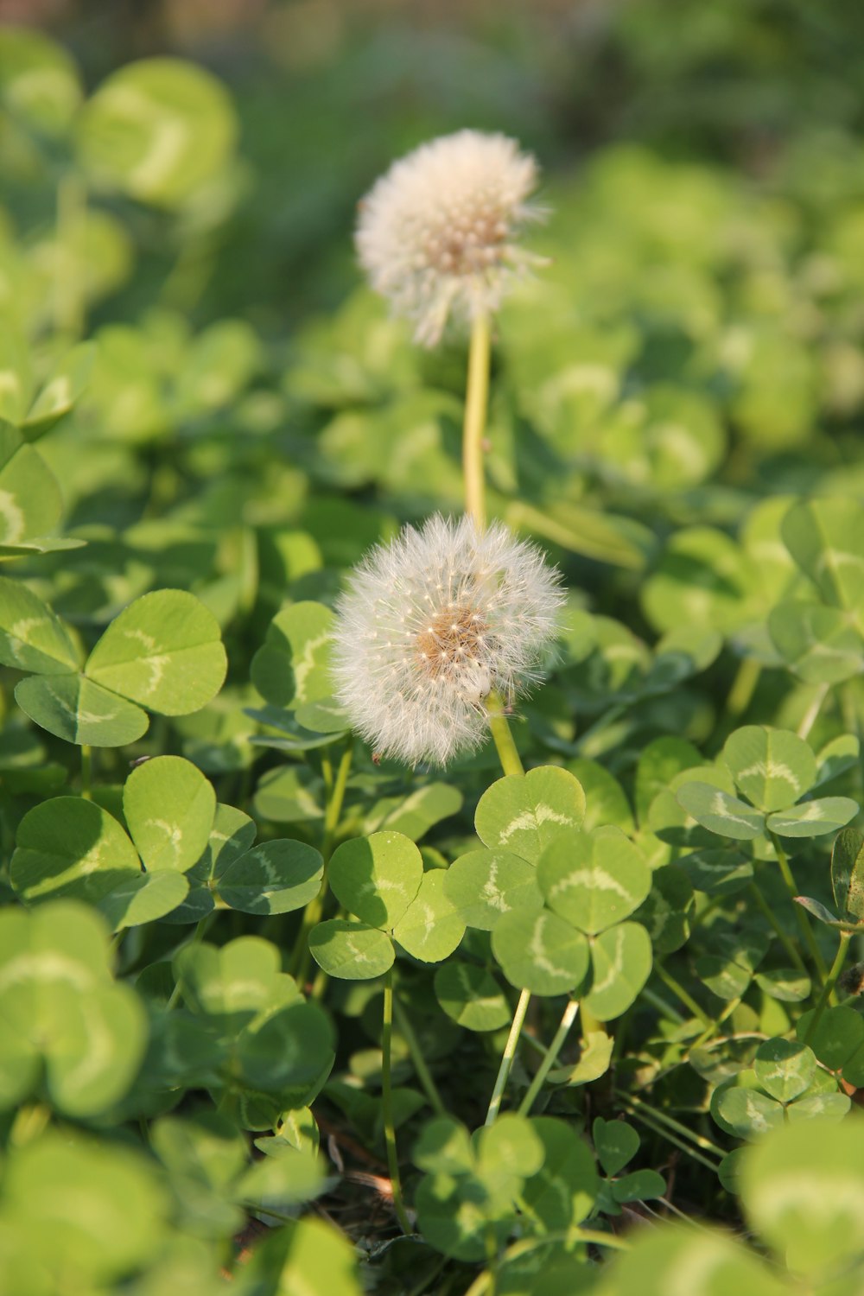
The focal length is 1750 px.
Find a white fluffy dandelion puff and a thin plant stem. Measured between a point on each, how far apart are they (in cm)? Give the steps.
White fluffy dandelion puff: pixel (441, 634), depth ≈ 27.9 cm
Thin plant stem: pixel (389, 1101), depth ≈ 26.9 cm
Offset across the image ≈ 7.2 cm
Depth offset = 27.9 − 26.9 = 1.0 cm
Total distance = √(offset across the image² + depth offset²) = √(7.2² + 1.0²) = 7.3 cm
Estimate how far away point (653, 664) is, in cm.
34.5
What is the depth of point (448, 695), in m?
0.277
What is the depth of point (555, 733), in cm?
33.0
